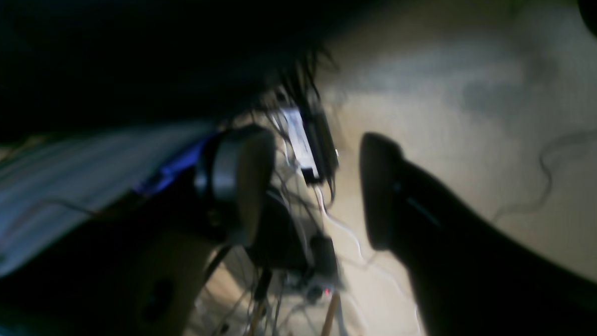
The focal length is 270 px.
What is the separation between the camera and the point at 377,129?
2.623ft

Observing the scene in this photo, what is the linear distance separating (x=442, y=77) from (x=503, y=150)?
0.258m

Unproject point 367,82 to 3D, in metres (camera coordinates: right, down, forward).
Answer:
(0.191, -0.237, 0.751)

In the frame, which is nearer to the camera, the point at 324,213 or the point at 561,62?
the point at 561,62

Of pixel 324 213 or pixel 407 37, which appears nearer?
pixel 407 37

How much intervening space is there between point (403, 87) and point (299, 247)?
2.310 feet

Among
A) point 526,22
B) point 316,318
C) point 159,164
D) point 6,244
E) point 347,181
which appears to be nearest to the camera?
point 6,244

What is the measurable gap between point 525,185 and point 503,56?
35.5cm

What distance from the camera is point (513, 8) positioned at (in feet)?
1.887

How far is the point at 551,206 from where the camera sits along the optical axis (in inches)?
28.62

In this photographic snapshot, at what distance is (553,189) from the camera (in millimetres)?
708

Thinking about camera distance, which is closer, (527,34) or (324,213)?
(527,34)

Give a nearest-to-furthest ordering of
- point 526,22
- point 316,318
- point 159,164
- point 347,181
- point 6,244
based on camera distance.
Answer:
1. point 6,244
2. point 159,164
3. point 526,22
4. point 347,181
5. point 316,318

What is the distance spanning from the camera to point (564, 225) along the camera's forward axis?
2.422ft

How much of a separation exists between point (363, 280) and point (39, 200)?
1089 mm

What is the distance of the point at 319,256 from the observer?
3.643 ft

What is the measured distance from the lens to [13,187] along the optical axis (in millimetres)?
237

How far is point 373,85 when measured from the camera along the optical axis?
2.458 ft

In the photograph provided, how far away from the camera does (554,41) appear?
57.7 centimetres

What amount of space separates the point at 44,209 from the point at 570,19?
3.045ft

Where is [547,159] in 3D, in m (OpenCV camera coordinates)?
(0.642, -0.022, 0.681)

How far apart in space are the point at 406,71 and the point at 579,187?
1.786ft

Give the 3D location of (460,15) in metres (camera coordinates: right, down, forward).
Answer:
(0.373, -0.351, 0.614)
